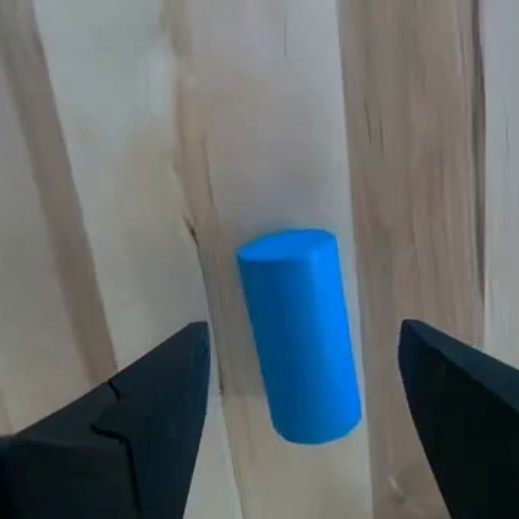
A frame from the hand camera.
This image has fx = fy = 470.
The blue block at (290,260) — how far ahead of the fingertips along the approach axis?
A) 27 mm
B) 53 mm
A

